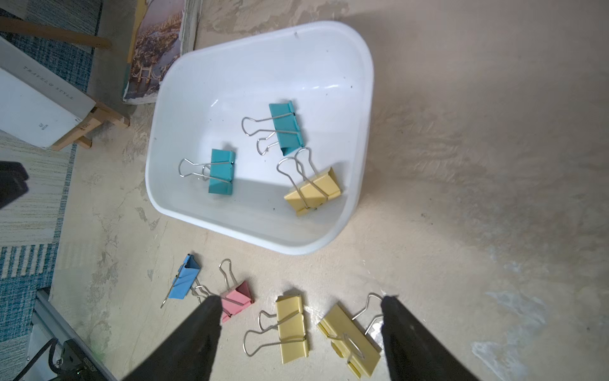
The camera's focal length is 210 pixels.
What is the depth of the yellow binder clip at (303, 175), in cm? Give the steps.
True size ≈ 5.9 cm
Endpoints: (293, 156), (320, 205)
Size in the image = √((320 - 293)² + (205 - 156)²) = 56 px
Depth = focal length · true size / size in the image = 210 · 5.9 / 56 = 22.1 cm
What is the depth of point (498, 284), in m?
0.153
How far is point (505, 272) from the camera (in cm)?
15.2
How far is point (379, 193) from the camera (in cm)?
19.5
